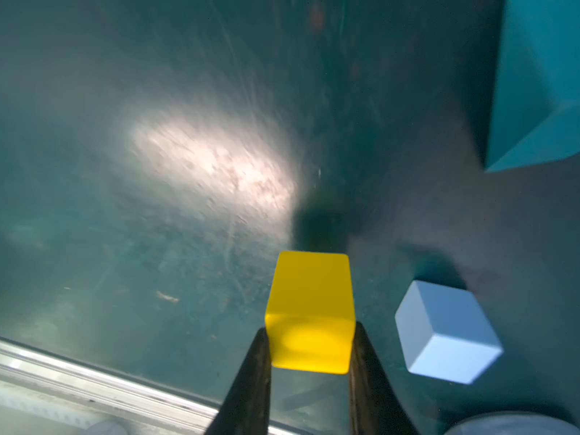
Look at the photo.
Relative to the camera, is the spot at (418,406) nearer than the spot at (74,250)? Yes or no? No.
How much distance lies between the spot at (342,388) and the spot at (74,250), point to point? Approx. 20.2 cm.
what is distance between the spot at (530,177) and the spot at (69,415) Approx. 42.6 cm.
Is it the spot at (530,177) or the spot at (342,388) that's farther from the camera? The spot at (342,388).
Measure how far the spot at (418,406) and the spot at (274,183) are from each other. Approx. 20.4 cm.
